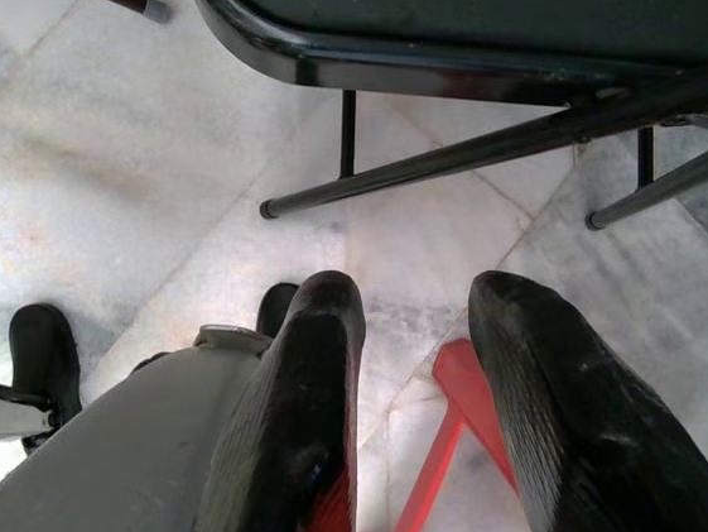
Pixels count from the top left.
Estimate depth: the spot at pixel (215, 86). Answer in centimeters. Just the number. 65.0
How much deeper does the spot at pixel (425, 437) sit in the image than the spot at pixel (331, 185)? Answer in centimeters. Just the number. 15.6
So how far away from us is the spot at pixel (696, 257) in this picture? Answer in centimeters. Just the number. 69.7
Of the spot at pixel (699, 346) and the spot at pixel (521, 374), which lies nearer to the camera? spot at pixel (521, 374)
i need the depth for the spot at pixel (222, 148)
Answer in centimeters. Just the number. 65.0
